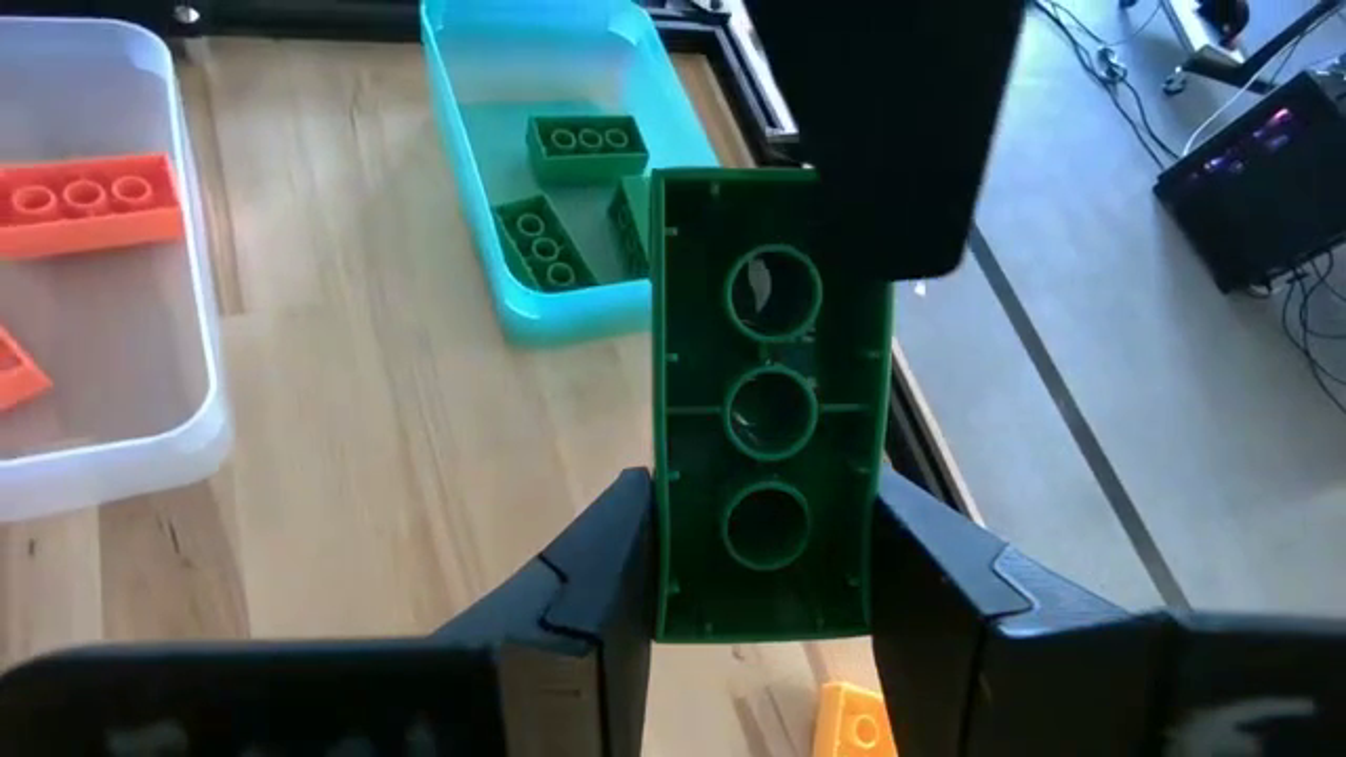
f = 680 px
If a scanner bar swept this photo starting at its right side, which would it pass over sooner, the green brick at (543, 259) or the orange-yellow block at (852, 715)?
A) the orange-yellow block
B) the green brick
A)
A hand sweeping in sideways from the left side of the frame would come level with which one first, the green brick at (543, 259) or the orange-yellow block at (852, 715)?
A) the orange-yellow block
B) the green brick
B)
